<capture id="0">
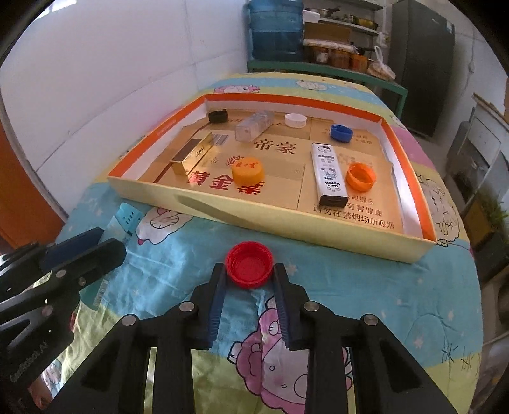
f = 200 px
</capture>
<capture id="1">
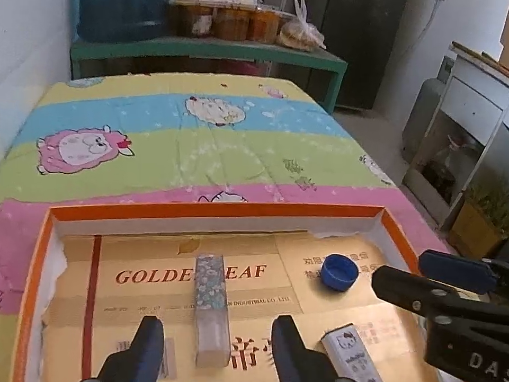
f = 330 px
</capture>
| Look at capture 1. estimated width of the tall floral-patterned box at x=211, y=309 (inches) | 0.8 |
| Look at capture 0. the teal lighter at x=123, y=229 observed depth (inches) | 4.5 |
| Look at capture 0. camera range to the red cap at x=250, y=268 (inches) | 5.0 |
